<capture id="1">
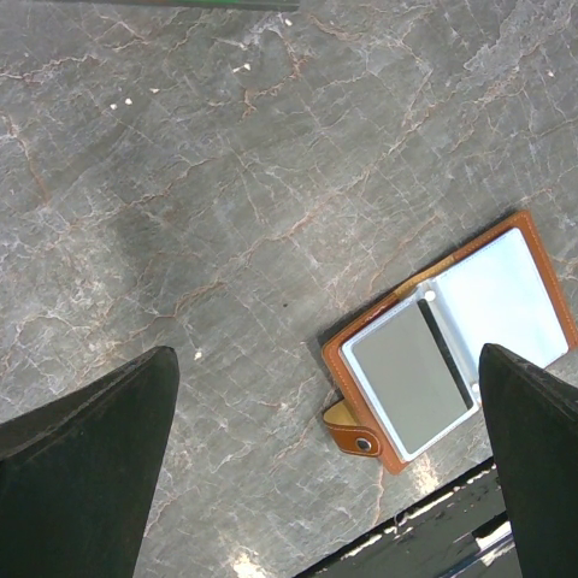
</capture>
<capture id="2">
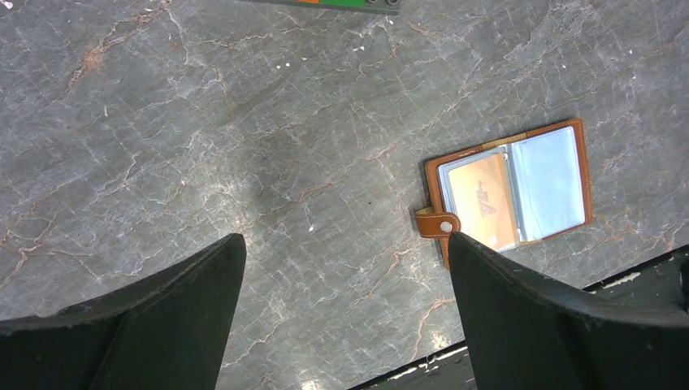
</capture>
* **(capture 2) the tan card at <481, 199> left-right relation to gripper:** Right.
